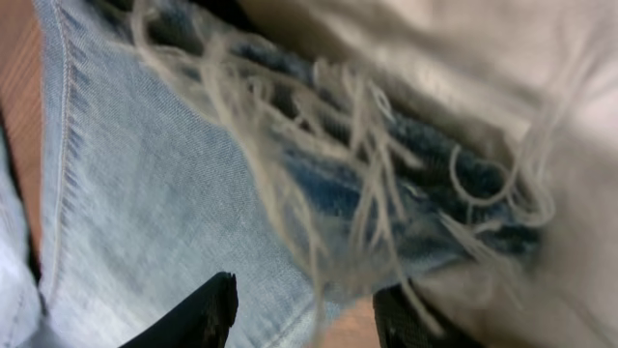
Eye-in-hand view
**How far away does the denim at 157,221 sit from the point where this was shot?
(A) 28.5 centimeters
(B) 14.3 centimeters
(C) 57.1 centimeters**
(B)

**how much left or right till im lined up with the denim at 157,221
(A) right: 6.8 centimeters
(B) left: 6.8 centimeters**
(B)

